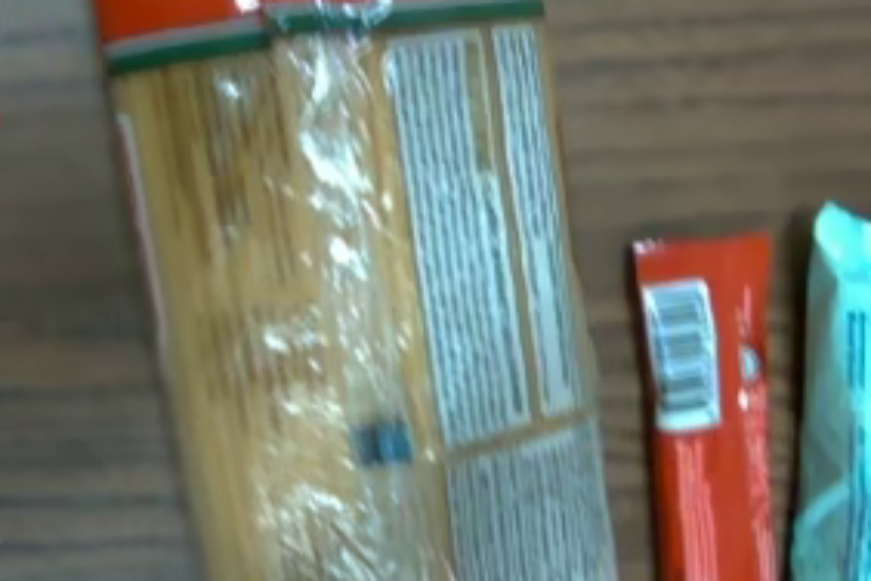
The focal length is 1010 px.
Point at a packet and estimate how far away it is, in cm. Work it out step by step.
Pixel: (705, 276)
Edges: (663, 536), (771, 532)
Apparent size = √((771 − 663)² + (536 − 532)²) = 108 px
True size ≈ 2.6 cm
Depth = focal length × true size / apparent size = 1010 × 2.6 / 108 = 24.3 cm
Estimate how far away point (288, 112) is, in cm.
17.3
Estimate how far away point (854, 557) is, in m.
0.227
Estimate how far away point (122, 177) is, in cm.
19.9
